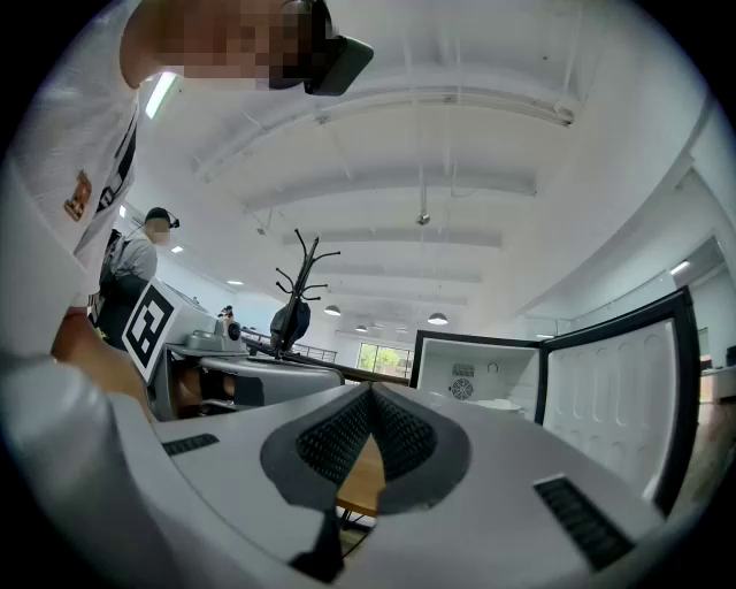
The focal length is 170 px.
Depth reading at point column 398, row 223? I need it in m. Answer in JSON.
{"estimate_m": 4.07}
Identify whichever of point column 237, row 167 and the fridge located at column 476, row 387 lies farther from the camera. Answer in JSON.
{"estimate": "point column 237, row 167"}
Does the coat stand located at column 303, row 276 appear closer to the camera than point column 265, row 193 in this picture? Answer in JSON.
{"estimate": true}
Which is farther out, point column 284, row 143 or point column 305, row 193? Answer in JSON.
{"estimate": "point column 305, row 193"}
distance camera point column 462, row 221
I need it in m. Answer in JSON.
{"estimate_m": 3.54}
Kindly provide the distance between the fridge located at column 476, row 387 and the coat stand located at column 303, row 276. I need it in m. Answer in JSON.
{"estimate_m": 1.29}
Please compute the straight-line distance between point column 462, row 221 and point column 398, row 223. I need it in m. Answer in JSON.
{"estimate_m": 1.52}
